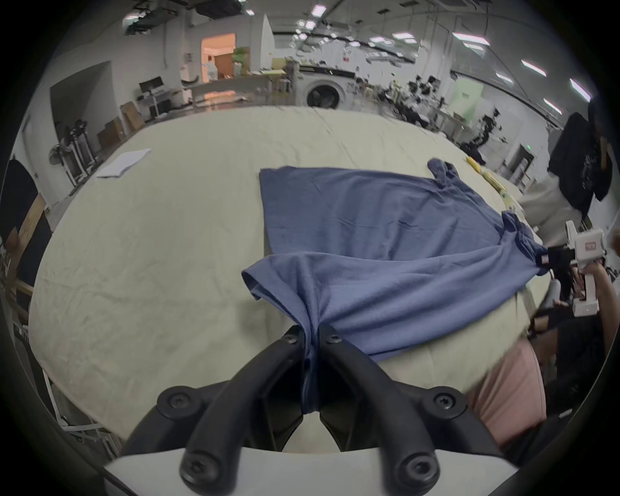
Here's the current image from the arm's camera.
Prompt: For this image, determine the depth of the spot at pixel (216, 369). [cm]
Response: 13.8 cm.

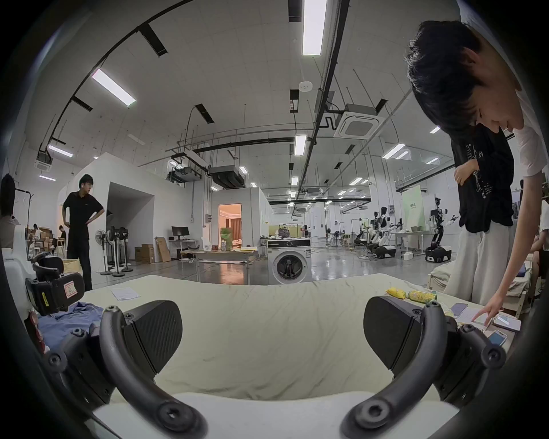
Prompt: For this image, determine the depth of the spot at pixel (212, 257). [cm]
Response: 196.8 cm.

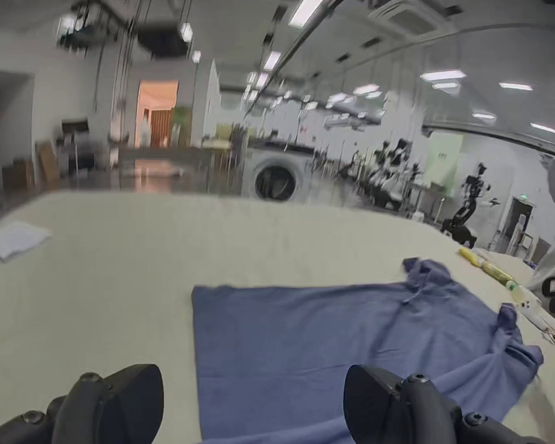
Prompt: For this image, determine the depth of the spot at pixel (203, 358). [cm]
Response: 22.6 cm.

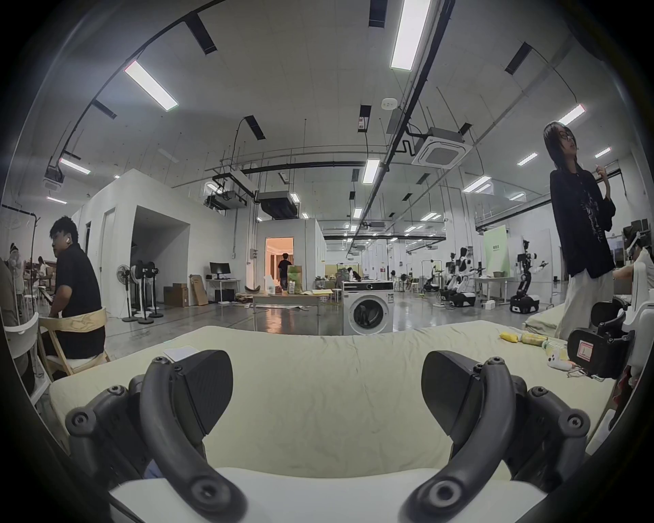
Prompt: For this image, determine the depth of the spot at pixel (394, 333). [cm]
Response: 108.0 cm.

